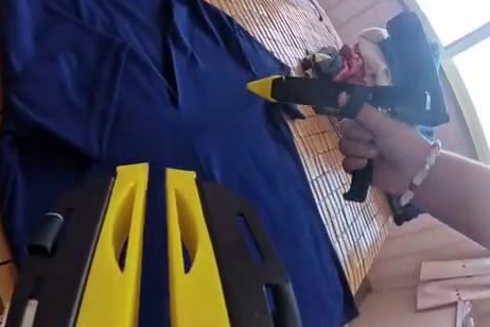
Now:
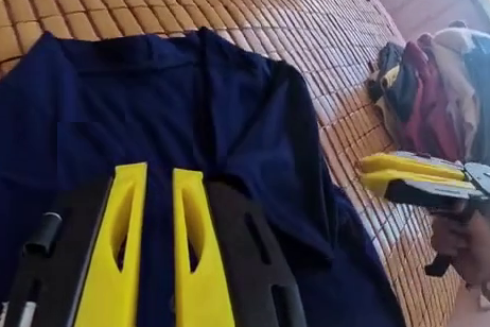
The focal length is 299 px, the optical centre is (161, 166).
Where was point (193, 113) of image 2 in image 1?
[170, 17]
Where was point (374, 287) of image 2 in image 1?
[295, 170]
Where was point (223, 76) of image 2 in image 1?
[191, 9]
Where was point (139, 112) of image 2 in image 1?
[139, 4]
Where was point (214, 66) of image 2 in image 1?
[187, 2]
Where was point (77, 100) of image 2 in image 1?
out of view
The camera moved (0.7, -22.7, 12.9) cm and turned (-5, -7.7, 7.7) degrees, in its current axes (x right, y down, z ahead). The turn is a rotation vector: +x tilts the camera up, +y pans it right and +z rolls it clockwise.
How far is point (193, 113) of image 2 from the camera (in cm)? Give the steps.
Match in image 1: (170, 17)
Lens distortion: too large to triangulate
Depth by eye ≈ 29.0 cm
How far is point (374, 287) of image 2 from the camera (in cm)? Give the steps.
Match in image 1: (295, 170)
Lens distortion: too large to triangulate
Depth by eye ≈ 31.6 cm
